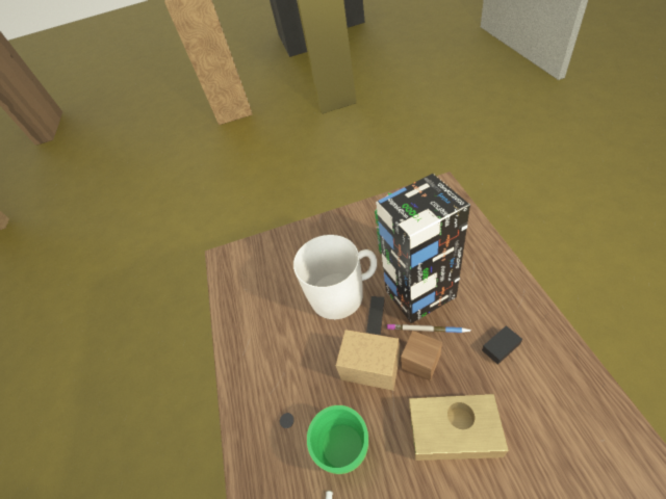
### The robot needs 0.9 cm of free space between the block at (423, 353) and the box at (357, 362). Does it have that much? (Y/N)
N

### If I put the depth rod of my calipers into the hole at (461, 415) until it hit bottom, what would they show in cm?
Approximately 2.2 cm

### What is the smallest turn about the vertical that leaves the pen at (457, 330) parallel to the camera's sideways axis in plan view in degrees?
Approximately 8°

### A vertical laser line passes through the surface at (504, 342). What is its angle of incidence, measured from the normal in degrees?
Approximately 0°

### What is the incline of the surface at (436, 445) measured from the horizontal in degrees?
Approximately 0°

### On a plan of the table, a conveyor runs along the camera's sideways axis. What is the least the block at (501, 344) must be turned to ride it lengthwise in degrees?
Approximately 36°

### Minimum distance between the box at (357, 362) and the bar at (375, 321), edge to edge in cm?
Approximately 1.5 cm

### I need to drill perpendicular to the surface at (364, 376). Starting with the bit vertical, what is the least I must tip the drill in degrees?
Approximately 90°

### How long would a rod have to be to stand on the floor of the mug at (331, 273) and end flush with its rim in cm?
Approximately 9.3 cm

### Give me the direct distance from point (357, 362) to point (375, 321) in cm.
Approximately 10.0 cm

